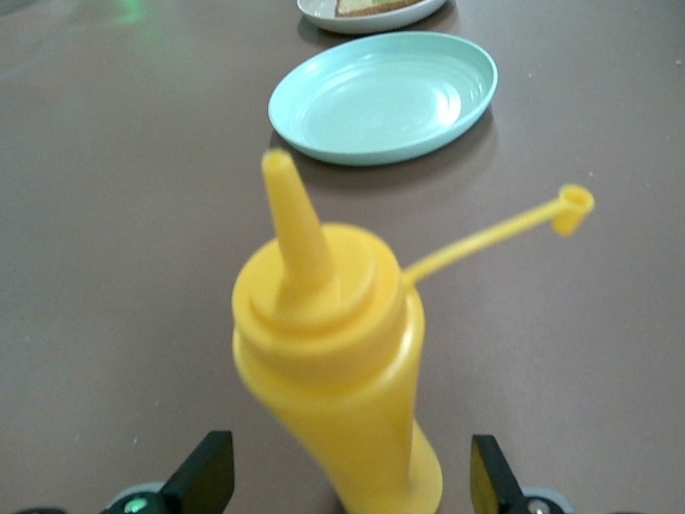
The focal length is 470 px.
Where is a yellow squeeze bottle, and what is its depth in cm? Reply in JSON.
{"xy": [331, 322], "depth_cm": 9.0}
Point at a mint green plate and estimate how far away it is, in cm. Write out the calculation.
Position in the image: (385, 98)
Opposite edges: (271, 119), (497, 78)
Size in pixels = √((497 - 271)² + (119 - 78)²) = 230 px
Physical size ≈ 19.4 cm
Depth = focal length · physical size / size in pixels = 470 · 19.4 / 230 = 39.6 cm
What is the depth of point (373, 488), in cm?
15.2
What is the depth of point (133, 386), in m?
0.271
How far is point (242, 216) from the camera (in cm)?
35.4
